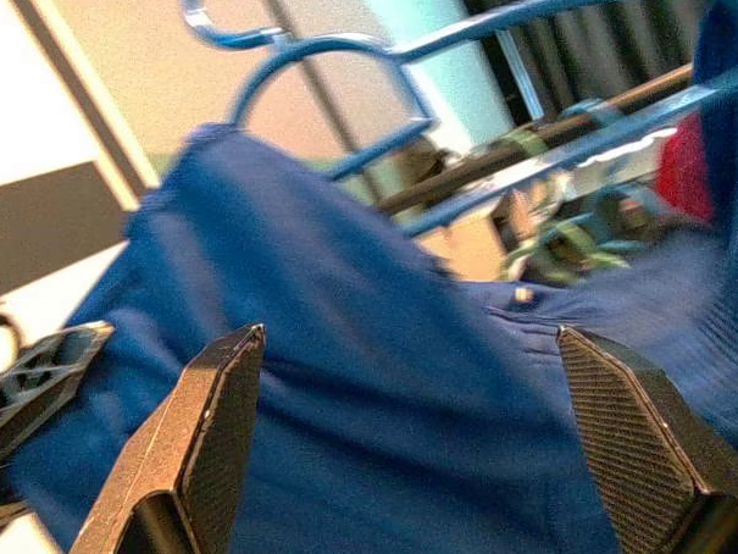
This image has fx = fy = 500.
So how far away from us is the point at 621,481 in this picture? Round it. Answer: About 3 in
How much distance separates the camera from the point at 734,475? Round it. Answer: About 3 in
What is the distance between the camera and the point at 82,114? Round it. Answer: About 32 in
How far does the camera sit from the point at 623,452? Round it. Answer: About 3 in
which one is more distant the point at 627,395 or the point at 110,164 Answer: The point at 110,164
